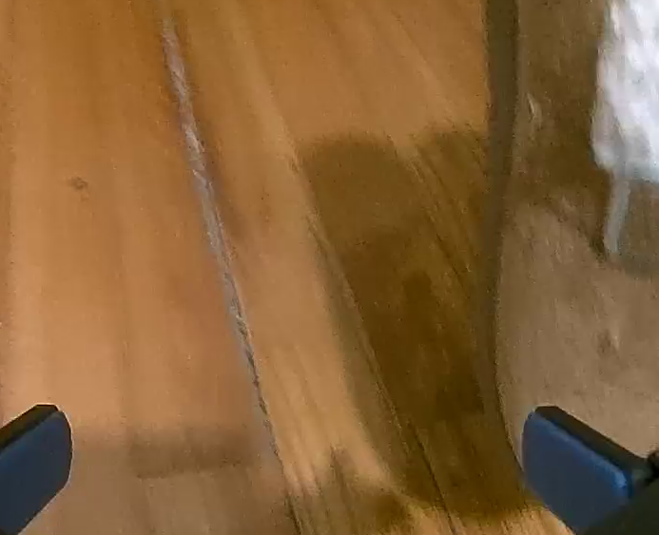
Along the viewing direction, how far away is point <433, 344>?
(A) 38 cm (B) 76 cm
=> (A)
Find the distance between point <225, 466> and the camera.
(A) 69 cm (B) 308 cm (C) 32 cm (D) 145 cm
=> (C)
Quick one: depth of point <416, 508>?
(A) 7 cm (B) 32 cm (C) 15 cm
=> (B)
What's the depth to point <619, 496>?
(A) 6 cm (B) 4 cm (C) 2 cm (D) 10 cm
=> (D)
Give me the range from the camera to point <10, 404>.
(A) 32 cm (B) 54 cm
=> (A)
